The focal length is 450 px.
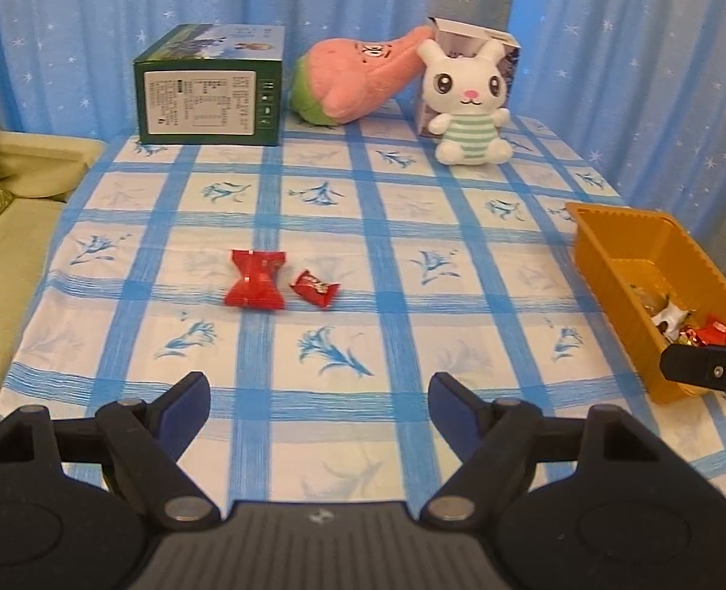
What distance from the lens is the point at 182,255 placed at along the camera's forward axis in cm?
41.4

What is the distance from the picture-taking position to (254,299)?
1.209ft

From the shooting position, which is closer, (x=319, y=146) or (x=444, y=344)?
(x=444, y=344)

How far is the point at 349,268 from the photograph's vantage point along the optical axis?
440 millimetres

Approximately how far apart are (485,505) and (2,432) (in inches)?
3.67

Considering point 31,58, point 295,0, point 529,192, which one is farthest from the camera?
point 31,58

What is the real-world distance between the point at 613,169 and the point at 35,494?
42.94 inches

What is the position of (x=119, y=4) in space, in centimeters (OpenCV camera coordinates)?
(-53.7, -65.4, 75.0)

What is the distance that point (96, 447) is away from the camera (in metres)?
0.080

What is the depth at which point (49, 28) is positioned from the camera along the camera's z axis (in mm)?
787

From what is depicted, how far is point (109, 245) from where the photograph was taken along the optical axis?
1.328ft

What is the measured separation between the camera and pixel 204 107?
53.3 cm

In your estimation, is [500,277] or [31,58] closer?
[500,277]

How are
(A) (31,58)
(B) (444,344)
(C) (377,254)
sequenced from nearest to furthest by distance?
(B) (444,344), (C) (377,254), (A) (31,58)

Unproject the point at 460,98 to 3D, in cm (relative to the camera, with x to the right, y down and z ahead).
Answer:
(13.6, -26.3, 56.1)

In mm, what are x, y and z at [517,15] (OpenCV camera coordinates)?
(326, -552, 744)

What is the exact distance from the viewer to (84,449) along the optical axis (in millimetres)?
80

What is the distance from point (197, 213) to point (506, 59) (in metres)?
0.495

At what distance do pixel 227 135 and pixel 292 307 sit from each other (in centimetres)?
31.1

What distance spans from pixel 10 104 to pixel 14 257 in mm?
535

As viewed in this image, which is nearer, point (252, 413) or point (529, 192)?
point (252, 413)

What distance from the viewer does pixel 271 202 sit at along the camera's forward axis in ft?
1.620

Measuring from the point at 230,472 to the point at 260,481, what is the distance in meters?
0.021
